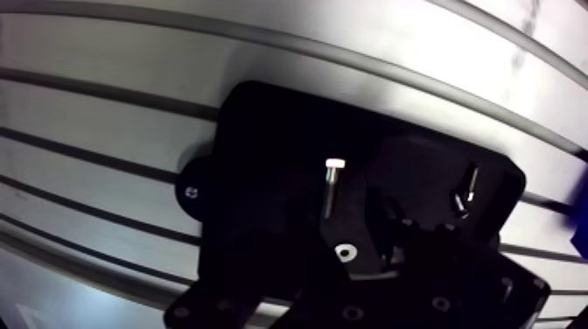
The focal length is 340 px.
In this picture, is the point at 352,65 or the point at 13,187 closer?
the point at 352,65

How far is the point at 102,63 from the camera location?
0.175 metres

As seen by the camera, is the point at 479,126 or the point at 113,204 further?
the point at 113,204

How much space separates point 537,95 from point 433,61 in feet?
0.276

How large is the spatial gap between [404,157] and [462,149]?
37 millimetres

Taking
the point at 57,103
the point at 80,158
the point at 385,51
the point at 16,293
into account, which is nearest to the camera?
the point at 385,51

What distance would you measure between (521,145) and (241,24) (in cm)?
19.7

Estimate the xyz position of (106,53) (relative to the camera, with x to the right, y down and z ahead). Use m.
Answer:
(-0.104, -0.068, 0.172)

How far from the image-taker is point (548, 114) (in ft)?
0.570

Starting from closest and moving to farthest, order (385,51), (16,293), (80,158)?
(385,51) < (80,158) < (16,293)

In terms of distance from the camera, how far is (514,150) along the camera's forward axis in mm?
189

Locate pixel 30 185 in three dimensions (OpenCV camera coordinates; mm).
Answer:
(-213, 15, 226)

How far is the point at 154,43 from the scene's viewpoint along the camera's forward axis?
169 millimetres

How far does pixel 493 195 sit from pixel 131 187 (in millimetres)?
254

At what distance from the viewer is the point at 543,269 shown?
0.245 m

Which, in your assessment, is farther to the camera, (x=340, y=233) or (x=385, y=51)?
(x=340, y=233)

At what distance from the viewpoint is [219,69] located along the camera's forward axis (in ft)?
0.578

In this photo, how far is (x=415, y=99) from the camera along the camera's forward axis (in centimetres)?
17.9

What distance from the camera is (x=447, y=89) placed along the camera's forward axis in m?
0.179

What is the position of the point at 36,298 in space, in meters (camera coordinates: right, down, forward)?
(-0.278, 0.149, 0.285)

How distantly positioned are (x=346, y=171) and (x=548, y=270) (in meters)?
0.256

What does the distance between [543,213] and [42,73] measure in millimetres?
396

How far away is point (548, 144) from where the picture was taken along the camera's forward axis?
0.185 meters
